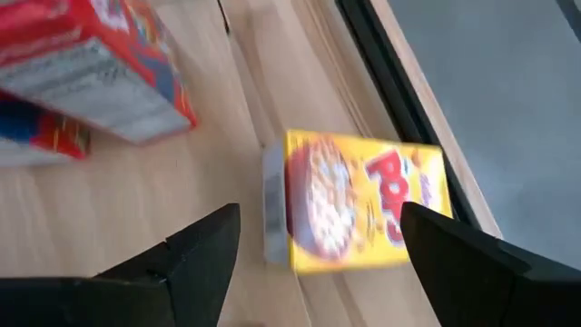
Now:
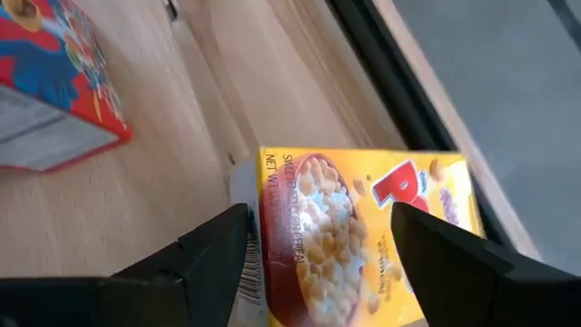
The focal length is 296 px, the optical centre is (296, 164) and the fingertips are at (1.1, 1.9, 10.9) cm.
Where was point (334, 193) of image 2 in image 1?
[336, 167]
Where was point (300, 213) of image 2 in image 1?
[312, 176]
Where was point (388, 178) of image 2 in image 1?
[377, 160]
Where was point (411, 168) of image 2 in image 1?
[396, 155]
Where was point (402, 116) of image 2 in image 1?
[396, 112]
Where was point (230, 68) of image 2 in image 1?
[266, 76]
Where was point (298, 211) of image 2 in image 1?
[310, 175]
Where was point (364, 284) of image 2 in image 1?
[355, 230]
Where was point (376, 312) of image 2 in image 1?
[363, 252]
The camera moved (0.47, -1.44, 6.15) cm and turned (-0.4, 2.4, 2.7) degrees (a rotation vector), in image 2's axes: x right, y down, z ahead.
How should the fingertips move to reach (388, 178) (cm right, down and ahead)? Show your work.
Match in image 1: (377, 160)
Lens distortion: small
With the camera's turn undone = (377, 160) rotated by (0.4, -2.4, -2.7) degrees = (364, 155)
Parallax in x = 364 - 388 = -24 px
Pixels from centre = 364 - 296 = 68 px
Depth = (focal length * move right - pixels from centre * move ahead) / parallax = (296 * 0.47 - 68 * 6.15) / (-24) = (139.12 - 418.2) / (-24) = -279.08 / (-24) = 11.6 cm
Right of the camera = (x - centre x) * depth / focal length = (388 - 296) * 11.6 / 296 = 3.6 cm
Down from the camera = (y - centre y) * depth / focal length = (178 - 164) * 11.6 / 296 = 0.5 cm
From the fingertips = (right, down, depth) - fingertips = (3.6, 0.5, 11.6) - (1.1, 1.9, 10.9) = (2.5, -1.4, 0.7) cm
Would the fingertips close on that exact spot? maybe
